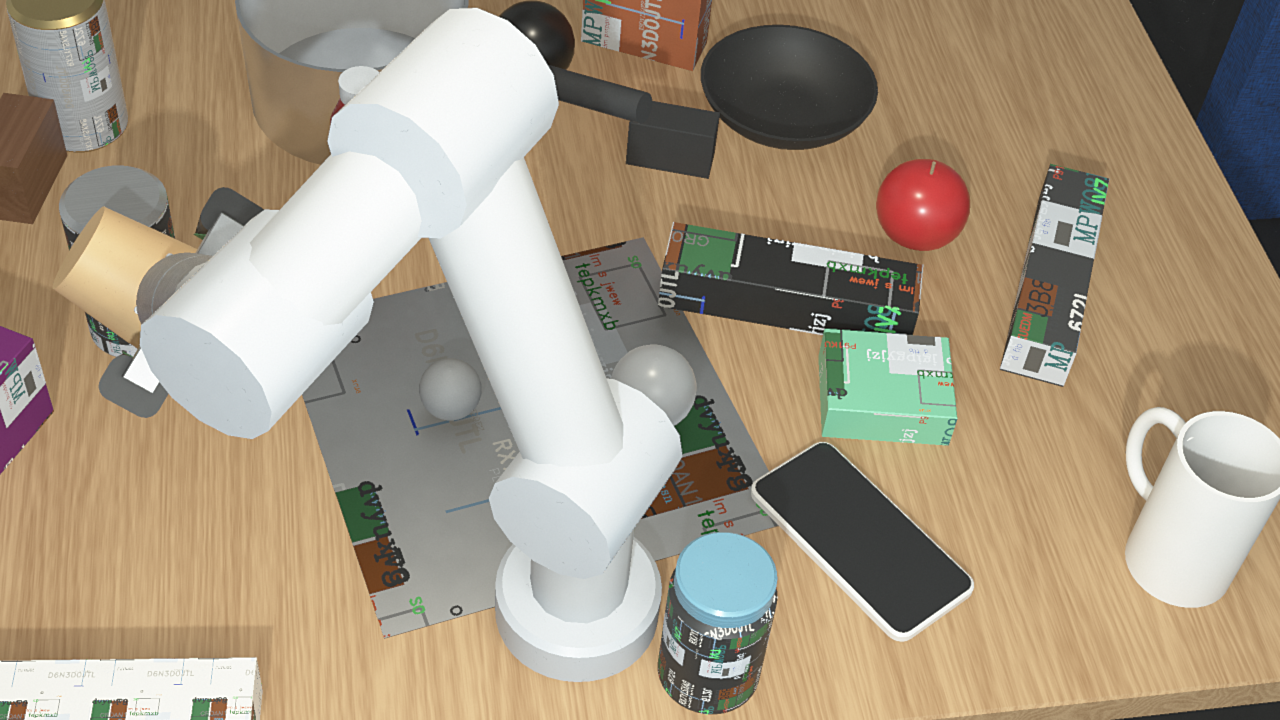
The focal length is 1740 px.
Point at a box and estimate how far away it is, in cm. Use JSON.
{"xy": [1055, 276], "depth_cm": 122.6}
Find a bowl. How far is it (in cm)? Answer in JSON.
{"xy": [788, 86], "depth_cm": 139.4}
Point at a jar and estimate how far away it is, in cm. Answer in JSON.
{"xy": [717, 622], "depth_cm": 94.6}
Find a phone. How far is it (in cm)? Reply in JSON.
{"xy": [862, 541], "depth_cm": 109.9}
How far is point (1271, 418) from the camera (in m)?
1.203
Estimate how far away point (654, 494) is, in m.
0.950
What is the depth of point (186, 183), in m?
1.281
